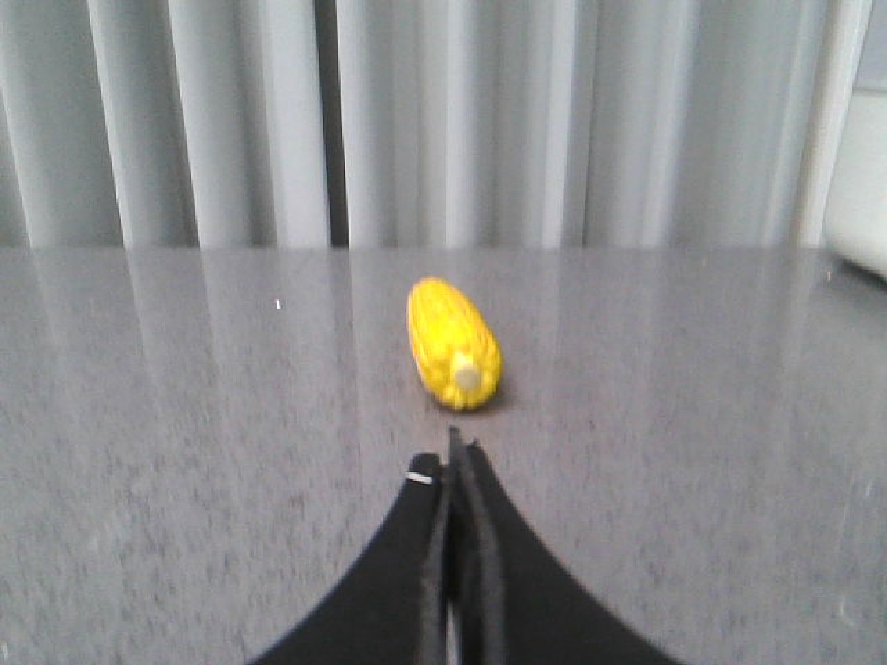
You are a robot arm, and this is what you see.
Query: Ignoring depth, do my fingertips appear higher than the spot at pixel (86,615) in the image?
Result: yes
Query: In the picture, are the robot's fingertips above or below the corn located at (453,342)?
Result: below
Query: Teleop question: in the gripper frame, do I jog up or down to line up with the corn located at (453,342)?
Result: down
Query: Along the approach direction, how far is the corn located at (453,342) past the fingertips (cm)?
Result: approx. 26.6 centimetres
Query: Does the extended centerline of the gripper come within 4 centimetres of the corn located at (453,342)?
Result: no
